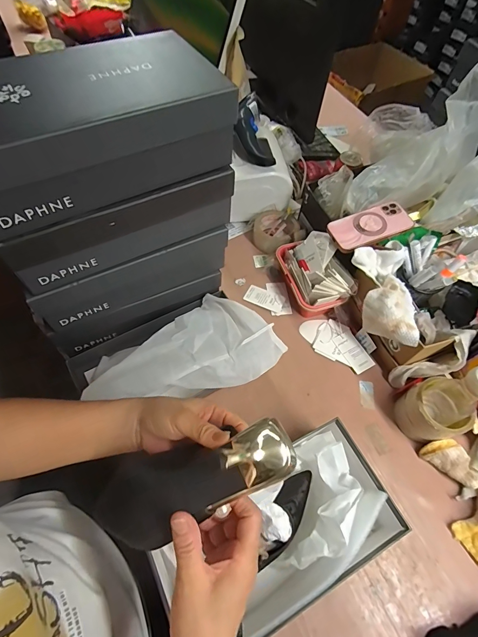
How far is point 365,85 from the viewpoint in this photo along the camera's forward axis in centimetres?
202.4

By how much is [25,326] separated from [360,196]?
1.534m

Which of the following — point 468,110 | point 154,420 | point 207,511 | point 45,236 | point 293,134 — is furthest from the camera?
point 293,134

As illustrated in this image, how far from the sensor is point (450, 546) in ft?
1.562

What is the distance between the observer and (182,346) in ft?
1.604

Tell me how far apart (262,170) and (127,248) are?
14.68 inches

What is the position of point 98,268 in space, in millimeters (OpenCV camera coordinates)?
(-192, -68, 452)

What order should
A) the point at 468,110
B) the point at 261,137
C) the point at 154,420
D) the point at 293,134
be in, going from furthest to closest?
1. the point at 293,134
2. the point at 261,137
3. the point at 468,110
4. the point at 154,420

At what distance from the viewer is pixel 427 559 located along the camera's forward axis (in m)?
0.467

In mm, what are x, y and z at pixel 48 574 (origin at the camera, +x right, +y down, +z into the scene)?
(-167, 224, 290)

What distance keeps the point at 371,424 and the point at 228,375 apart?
267 mm

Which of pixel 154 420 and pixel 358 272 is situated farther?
pixel 358 272

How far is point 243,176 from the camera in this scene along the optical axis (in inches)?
27.01

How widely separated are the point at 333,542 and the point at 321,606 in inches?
4.29

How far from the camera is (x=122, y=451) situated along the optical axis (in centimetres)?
36.4

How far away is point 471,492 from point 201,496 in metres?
0.455

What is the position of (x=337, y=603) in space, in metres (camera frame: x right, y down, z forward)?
(0.129, 0.373, 0.433)

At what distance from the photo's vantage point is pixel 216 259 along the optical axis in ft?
1.846

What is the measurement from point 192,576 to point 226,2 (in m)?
0.881

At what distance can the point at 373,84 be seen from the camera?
77.26 inches

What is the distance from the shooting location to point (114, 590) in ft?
1.212

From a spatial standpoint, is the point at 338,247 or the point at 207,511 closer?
the point at 207,511

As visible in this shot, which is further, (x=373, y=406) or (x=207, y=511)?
(x=373, y=406)
